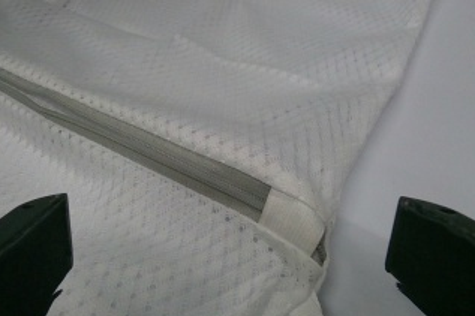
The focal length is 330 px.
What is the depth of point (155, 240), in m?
0.135
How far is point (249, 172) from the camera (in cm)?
13.0
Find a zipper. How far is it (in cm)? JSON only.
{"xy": [197, 171], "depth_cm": 14.2}
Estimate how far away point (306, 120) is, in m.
0.168
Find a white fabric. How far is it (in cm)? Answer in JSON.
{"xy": [256, 80], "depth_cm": 20.0}
